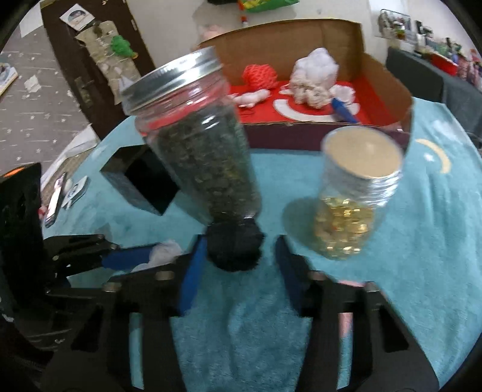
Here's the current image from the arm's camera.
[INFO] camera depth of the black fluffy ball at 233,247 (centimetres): 10.9
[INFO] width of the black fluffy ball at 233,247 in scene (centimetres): 3.6
